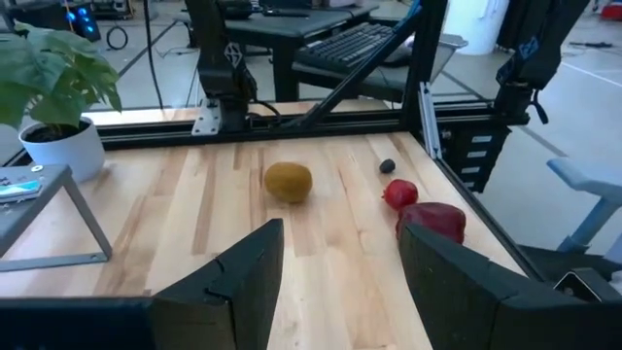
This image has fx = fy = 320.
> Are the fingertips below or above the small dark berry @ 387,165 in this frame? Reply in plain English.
In the frame, the fingertips are below the small dark berry @ 387,165.
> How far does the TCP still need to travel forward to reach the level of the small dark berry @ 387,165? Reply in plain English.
The forward distance from the fingertips along the tool axis to the small dark berry @ 387,165 is 42cm.
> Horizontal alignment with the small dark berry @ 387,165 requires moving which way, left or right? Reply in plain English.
The side of the gripper that the small dark berry @ 387,165 is on is the right.
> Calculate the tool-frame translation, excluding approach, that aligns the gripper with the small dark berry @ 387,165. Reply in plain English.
To center the small dark berry @ 387,165 on the tool axis, the gripper moves 11cm right and 11cm down.
